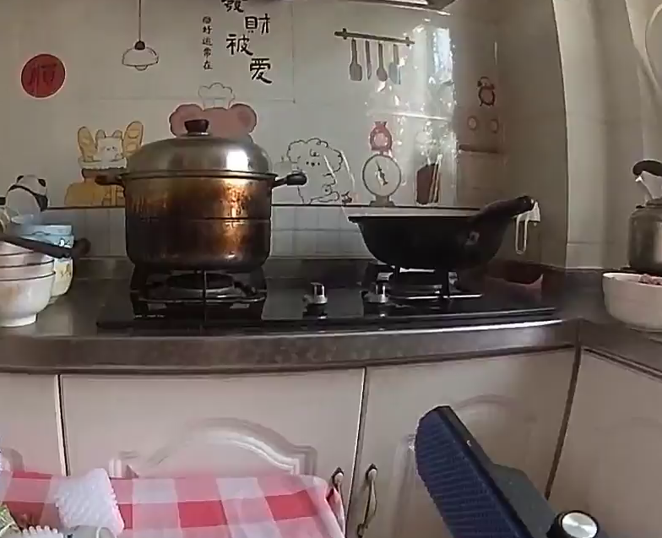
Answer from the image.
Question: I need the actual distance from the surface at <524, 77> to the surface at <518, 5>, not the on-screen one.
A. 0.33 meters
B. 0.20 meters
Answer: B. 0.20 meters

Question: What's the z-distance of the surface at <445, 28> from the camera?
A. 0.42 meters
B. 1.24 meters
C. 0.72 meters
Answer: B. 1.24 meters

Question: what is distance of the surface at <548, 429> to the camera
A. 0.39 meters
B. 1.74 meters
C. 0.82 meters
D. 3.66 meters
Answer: C. 0.82 meters

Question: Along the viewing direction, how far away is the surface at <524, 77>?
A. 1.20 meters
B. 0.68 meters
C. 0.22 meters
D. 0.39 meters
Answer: A. 1.20 meters

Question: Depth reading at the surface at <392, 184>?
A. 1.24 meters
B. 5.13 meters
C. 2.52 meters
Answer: A. 1.24 meters

